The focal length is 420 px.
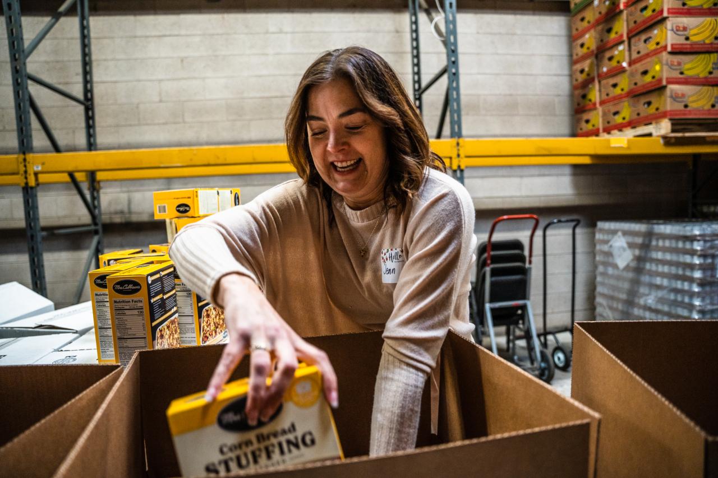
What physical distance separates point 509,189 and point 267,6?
8.97 ft

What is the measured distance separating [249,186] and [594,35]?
324 centimetres

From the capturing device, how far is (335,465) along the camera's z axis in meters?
0.41

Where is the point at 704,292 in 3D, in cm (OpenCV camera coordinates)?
(243, 38, 298)

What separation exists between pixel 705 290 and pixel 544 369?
4.07 ft

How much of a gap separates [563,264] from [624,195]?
0.90 m

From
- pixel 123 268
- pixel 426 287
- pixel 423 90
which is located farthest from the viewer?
pixel 423 90

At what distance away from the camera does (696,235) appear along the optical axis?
116 inches

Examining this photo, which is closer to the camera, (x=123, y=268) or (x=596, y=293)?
(x=123, y=268)

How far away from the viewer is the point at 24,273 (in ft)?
12.1

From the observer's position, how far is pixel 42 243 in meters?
3.71

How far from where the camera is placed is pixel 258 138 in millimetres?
3803

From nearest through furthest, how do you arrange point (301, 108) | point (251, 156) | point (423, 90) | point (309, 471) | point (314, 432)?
point (309, 471) < point (314, 432) < point (301, 108) < point (251, 156) < point (423, 90)

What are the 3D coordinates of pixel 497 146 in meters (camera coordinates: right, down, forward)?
(1.00, -0.67, 3.07)

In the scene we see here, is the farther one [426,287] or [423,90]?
[423,90]

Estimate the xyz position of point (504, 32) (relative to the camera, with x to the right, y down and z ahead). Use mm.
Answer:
(1360, -1942, 3967)

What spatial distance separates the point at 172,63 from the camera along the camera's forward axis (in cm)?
368

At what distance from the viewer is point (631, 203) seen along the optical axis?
4.16 meters

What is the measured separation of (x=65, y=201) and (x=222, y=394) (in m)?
4.03

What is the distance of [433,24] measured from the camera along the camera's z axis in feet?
10.7

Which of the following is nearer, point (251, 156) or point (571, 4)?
point (251, 156)

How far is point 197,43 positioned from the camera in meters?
3.69

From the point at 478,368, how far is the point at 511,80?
12.8 feet
